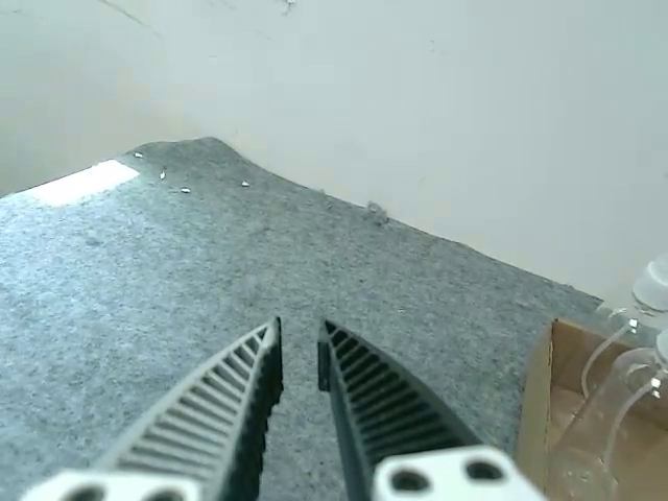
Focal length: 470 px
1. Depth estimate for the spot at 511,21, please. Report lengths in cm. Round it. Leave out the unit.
40
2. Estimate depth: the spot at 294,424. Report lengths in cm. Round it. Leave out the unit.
29
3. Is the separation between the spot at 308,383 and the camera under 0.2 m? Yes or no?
No.
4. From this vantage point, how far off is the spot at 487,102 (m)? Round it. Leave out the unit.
0.43
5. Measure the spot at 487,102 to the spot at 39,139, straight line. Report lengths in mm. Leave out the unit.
717
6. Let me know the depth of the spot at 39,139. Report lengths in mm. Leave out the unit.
779
